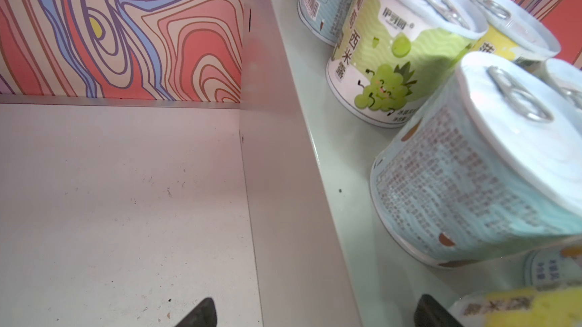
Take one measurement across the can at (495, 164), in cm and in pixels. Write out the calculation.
Actual size ≈ 7.7 cm
Opposite edges: (469, 53), (516, 253)
Size in the image = √((516 - 469)² + (253 - 53)²) = 205 px
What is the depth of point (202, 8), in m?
0.42
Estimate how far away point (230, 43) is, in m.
0.49
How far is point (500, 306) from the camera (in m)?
0.08
